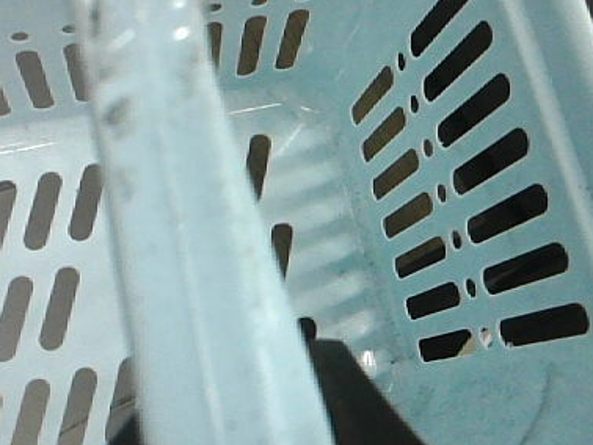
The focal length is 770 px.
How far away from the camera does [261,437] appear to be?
74mm

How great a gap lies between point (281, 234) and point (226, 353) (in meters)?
0.275

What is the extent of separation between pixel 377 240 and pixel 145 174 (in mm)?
263

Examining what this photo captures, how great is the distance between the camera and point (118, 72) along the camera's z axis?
78mm

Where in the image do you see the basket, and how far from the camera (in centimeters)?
(589,170), 20.6 centimeters

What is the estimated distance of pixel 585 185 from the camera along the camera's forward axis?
20.7cm

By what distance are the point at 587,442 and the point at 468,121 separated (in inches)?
4.65

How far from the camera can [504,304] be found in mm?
250

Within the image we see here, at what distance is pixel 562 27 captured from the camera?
0.687ft

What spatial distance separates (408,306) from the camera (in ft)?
1.031

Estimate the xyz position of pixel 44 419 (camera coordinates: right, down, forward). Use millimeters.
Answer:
(-98, 77, 301)

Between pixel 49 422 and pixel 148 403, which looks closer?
pixel 148 403

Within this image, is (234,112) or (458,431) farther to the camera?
(234,112)

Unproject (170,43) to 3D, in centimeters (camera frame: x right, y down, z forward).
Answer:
(-1.3, -1.9, 7.9)

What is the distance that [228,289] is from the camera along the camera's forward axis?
74 mm

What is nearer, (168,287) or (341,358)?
(168,287)

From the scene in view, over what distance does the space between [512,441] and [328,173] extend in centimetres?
17.3

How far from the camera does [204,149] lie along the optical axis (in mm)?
78
